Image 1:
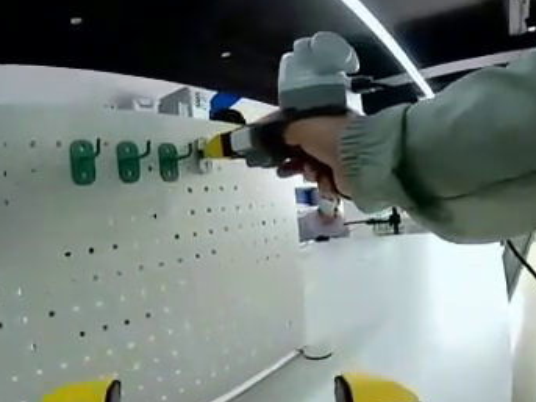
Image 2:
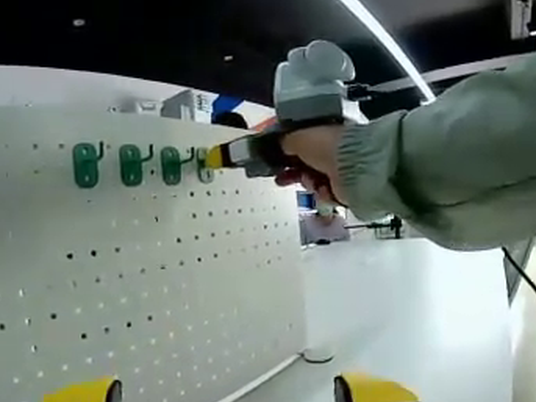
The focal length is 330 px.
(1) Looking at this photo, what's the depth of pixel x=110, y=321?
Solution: 27.7 centimetres
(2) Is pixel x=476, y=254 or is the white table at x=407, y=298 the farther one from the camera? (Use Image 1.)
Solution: pixel x=476, y=254
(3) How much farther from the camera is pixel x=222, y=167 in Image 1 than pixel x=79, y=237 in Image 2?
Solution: 15.7 centimetres
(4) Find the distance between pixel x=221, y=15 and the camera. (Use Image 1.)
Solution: 267.0 centimetres
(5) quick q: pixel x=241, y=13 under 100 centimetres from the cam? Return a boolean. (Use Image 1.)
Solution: false
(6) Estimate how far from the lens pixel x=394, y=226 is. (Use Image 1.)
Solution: 220.9 centimetres
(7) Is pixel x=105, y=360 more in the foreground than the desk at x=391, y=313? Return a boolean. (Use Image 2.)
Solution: true
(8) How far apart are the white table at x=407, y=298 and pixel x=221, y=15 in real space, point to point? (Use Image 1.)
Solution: 283.3 centimetres
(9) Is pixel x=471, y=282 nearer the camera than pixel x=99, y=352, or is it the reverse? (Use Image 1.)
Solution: pixel x=99, y=352
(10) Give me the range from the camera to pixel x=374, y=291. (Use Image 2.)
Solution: 87.7 centimetres
